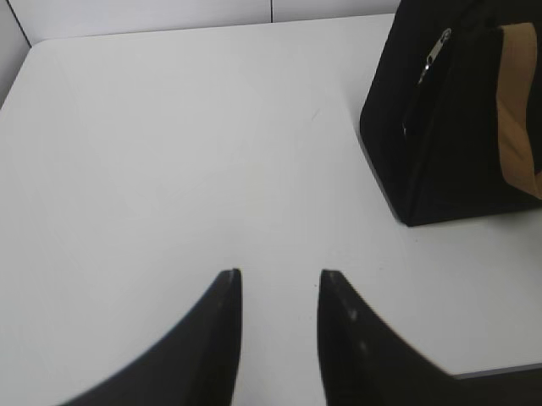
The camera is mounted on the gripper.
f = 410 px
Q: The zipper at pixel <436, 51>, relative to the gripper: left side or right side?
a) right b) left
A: a) right
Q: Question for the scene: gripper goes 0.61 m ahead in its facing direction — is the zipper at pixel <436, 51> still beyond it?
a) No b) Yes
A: a) No
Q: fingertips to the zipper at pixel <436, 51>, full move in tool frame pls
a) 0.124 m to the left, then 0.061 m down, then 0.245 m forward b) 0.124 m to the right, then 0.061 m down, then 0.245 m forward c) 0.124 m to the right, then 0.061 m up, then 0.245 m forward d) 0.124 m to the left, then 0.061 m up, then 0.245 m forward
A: c) 0.124 m to the right, then 0.061 m up, then 0.245 m forward
